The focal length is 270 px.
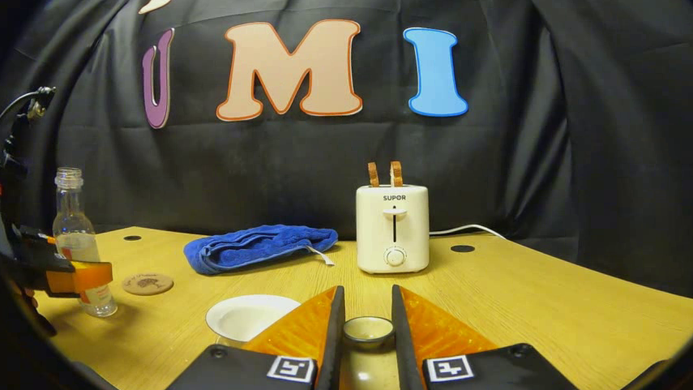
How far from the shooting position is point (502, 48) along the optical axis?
1.904 feet

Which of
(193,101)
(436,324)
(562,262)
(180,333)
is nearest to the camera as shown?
(436,324)

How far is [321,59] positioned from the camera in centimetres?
60.2

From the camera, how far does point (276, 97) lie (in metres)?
0.612

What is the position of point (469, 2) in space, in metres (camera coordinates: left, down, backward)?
(-0.409, -0.748, -0.587)

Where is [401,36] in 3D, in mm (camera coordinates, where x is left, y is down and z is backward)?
(-149, -515, -605)

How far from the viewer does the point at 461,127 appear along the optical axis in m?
0.628

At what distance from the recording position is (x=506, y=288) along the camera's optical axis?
322mm

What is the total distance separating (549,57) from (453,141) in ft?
1.650

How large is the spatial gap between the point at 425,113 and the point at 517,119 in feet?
0.914

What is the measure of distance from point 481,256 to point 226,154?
68.6 centimetres

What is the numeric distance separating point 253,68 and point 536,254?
2.826ft

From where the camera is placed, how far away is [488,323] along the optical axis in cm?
23.8

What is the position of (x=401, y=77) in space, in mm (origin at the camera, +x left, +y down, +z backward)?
(-144, -358, -622)

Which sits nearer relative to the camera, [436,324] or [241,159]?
[436,324]

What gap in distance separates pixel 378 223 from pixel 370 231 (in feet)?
0.077

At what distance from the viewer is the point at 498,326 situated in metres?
0.226

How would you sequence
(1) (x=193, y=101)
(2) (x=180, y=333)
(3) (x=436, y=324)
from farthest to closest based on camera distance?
(1) (x=193, y=101), (2) (x=180, y=333), (3) (x=436, y=324)

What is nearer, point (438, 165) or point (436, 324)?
point (436, 324)

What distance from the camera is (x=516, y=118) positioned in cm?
59.5

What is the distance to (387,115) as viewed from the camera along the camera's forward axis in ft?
2.089

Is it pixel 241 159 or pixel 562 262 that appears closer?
pixel 562 262

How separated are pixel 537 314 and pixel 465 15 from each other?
0.923m
